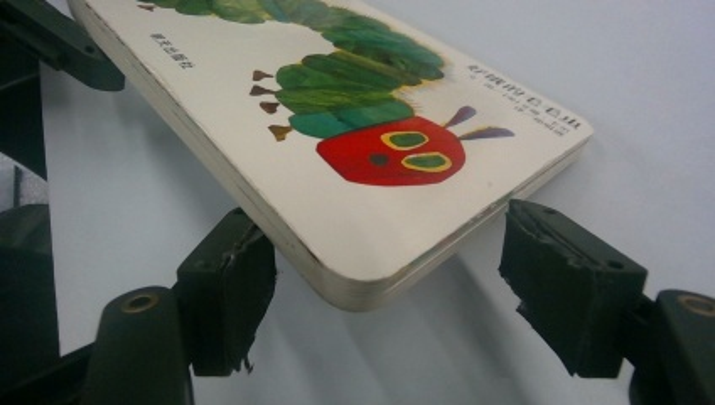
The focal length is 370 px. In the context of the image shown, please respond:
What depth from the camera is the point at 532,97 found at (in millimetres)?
146

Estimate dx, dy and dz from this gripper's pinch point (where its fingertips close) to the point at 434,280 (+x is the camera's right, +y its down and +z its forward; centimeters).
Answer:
(1.8, 2.1, 1.3)

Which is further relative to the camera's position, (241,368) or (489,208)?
(241,368)

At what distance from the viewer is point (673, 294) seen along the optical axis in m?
0.06

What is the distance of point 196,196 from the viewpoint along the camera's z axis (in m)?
0.16

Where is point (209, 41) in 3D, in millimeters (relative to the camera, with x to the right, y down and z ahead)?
(-54, -59, 133)

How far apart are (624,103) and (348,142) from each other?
0.430ft

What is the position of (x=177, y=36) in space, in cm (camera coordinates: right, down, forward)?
(-6.5, -6.0, 13.2)

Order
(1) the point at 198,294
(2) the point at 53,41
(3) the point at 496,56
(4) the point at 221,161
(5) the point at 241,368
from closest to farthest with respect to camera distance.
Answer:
(1) the point at 198,294
(4) the point at 221,161
(5) the point at 241,368
(2) the point at 53,41
(3) the point at 496,56

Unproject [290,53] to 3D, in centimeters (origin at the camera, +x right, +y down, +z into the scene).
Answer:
(-2.5, -5.7, 14.0)

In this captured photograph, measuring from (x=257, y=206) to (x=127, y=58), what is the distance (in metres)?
0.08

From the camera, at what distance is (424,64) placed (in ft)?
0.51

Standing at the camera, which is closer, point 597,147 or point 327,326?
point 327,326

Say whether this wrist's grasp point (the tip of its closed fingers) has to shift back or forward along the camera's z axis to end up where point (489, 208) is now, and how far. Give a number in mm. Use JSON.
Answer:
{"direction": "back", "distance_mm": 22}

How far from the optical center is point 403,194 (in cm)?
8.8

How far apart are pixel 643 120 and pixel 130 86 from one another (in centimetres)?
26.1

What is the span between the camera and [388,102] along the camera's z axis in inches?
4.73

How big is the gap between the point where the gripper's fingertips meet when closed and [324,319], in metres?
0.04

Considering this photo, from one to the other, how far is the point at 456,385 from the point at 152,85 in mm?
129

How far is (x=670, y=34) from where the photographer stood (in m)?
0.17

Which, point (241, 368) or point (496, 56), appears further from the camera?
point (496, 56)

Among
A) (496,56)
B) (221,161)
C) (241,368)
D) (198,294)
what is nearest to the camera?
(198,294)

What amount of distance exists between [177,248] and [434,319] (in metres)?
0.10

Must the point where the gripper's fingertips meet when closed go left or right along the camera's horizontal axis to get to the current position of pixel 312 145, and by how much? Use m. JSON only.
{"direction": "left", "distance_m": 0.020}

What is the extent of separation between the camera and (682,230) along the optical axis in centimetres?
12.2

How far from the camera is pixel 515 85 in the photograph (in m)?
0.15

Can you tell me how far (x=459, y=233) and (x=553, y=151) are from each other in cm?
4.9
